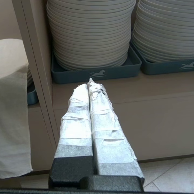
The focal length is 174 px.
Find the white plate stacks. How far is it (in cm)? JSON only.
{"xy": [89, 32], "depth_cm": 42.4}
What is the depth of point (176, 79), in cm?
48.8
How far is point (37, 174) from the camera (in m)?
0.719
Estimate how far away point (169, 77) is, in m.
0.496
